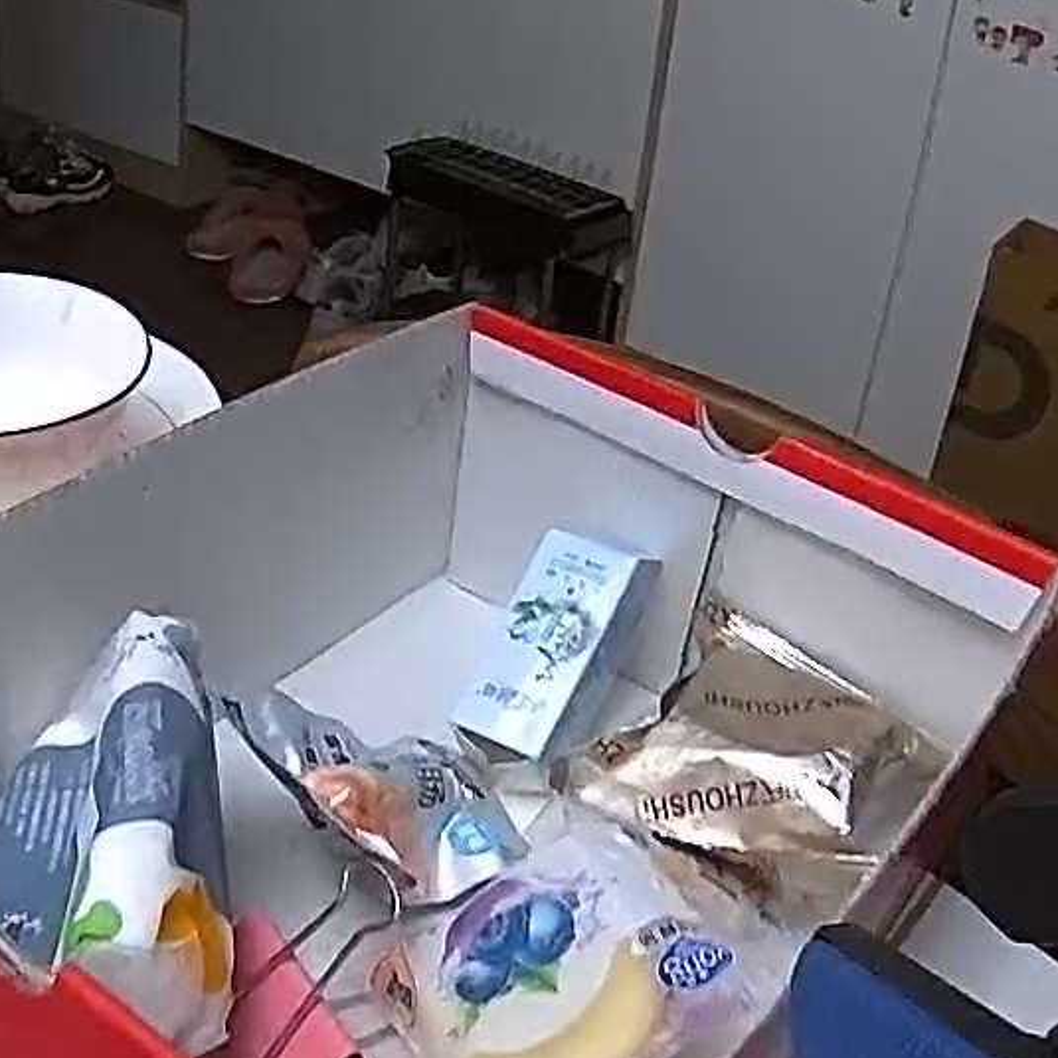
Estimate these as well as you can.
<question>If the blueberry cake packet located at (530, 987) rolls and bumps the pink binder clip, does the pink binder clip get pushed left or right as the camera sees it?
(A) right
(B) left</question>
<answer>(B)</answer>
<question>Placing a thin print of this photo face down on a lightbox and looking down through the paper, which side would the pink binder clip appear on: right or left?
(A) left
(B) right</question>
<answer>(B)</answer>
